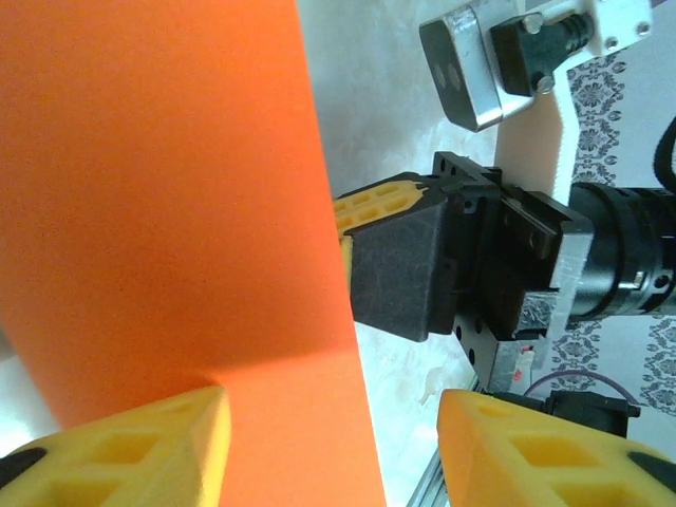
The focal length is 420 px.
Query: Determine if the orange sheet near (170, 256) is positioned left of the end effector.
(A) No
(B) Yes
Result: B
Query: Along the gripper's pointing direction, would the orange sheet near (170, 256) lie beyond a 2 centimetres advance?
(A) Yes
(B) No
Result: B
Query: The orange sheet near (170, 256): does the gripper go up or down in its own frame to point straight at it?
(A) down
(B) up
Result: B
